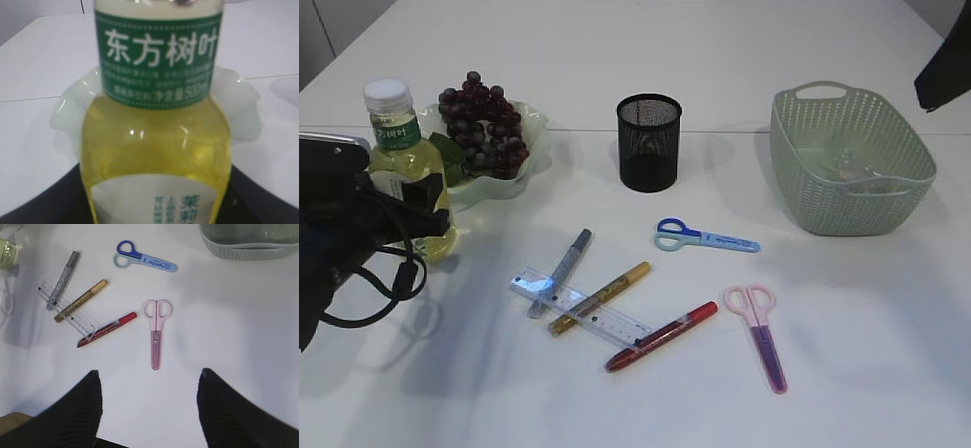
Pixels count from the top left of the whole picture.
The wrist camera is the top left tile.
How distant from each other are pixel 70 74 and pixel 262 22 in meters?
0.535

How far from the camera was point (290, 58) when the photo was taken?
0.440 m

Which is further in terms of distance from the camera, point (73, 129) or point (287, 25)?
point (287, 25)

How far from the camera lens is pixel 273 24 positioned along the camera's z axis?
0.621m

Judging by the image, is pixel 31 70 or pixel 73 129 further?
pixel 31 70

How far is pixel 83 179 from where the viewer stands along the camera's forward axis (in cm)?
8.9

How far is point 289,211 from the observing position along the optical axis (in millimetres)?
67

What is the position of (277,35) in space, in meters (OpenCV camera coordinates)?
(0.303, -0.164, 0.550)

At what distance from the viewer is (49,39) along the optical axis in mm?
615

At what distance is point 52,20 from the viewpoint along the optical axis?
2.604 ft

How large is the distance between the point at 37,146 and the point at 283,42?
0.520 meters

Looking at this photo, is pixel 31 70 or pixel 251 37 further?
pixel 251 37

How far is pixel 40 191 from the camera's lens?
220 millimetres

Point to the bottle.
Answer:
(157,139)

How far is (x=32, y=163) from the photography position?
25.1 centimetres

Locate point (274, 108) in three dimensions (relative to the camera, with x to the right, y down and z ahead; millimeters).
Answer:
(165, 6, 307)

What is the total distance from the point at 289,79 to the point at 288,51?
12.9cm

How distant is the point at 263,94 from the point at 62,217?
0.335 metres
